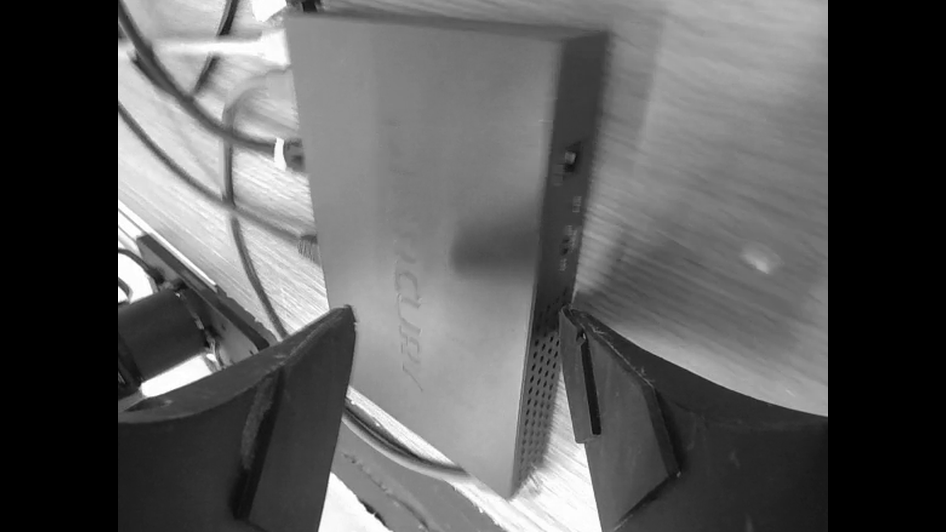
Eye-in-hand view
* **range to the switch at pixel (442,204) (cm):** 13.5
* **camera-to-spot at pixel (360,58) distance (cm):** 13.3
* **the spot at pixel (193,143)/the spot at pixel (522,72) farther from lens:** spot at pixel (193,143)
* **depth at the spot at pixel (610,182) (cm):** 12.9
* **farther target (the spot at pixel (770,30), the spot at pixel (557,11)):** spot at pixel (557,11)
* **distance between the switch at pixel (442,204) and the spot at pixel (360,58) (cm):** 4.7
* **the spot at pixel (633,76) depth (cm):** 11.4
